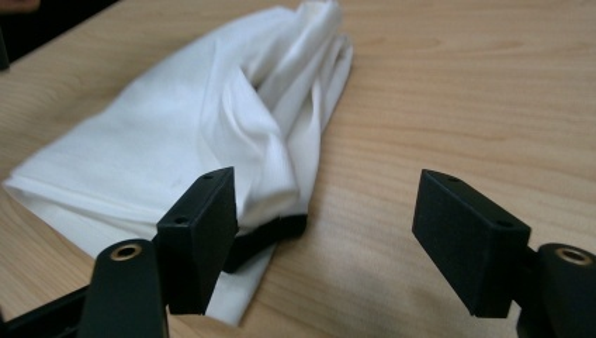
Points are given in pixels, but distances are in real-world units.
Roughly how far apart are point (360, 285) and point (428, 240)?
4.1 centimetres

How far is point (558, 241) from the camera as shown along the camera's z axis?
0.116 meters

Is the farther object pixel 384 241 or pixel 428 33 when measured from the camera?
pixel 428 33

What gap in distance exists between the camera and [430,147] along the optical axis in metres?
0.160

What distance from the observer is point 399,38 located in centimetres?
23.9

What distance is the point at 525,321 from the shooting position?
0.209 feet

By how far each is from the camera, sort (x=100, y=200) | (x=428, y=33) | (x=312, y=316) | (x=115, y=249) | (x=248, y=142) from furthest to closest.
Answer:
1. (x=428, y=33)
2. (x=100, y=200)
3. (x=248, y=142)
4. (x=312, y=316)
5. (x=115, y=249)

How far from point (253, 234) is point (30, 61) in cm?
46.5

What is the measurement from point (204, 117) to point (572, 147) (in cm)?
18.5

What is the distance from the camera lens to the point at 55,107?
0.294 metres

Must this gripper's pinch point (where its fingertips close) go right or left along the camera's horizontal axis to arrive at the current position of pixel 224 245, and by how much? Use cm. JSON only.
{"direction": "left", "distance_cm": 2.9}

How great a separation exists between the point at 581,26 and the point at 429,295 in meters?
0.214

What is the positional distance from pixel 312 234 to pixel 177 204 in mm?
79

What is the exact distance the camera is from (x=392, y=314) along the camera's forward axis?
0.112 meters

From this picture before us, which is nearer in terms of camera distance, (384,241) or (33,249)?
(384,241)

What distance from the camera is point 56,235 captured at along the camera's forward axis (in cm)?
17.6

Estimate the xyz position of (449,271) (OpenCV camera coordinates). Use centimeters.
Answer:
(4.0, 2.7, 8.1)

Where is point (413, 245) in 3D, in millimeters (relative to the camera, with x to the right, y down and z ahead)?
(49, 32, 127)

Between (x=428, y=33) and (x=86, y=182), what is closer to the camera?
(x=86, y=182)

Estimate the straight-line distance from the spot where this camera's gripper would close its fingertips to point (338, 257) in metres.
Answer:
0.038

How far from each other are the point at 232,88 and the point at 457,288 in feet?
0.440

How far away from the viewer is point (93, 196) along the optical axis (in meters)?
0.166

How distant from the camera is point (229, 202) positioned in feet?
0.301

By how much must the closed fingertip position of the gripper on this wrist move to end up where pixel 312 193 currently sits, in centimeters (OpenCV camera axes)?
(-0.1, 0.6, 4.5)

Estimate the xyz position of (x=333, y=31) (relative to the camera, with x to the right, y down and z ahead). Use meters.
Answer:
(0.024, -0.089, 0.199)

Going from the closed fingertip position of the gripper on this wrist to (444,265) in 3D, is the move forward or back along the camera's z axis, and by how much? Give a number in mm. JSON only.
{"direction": "back", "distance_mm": 30}

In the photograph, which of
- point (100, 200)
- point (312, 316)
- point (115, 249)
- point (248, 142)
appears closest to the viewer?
point (115, 249)
